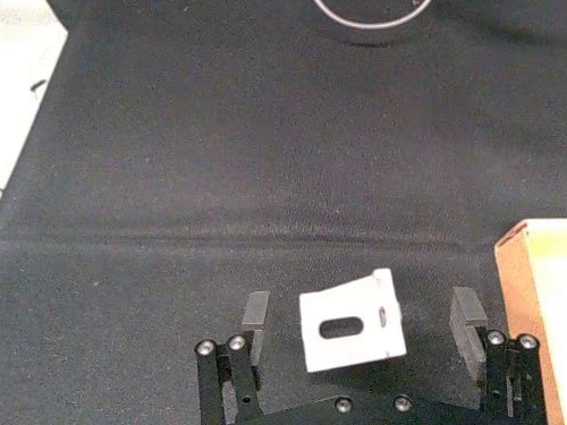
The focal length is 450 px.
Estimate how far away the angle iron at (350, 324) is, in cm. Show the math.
Real size: about 3.5 cm
Opposite edges: (343, 284), (358, 364)
Apparent size = sqrt((358 - 343)^2 + (364 - 284)^2) = 81 px
Depth = focal length * real size / apparent size = 450 * 3.5 / 81 = 19.4 cm
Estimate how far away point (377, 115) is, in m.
0.278
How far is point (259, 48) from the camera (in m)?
0.296
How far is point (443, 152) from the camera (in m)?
0.269
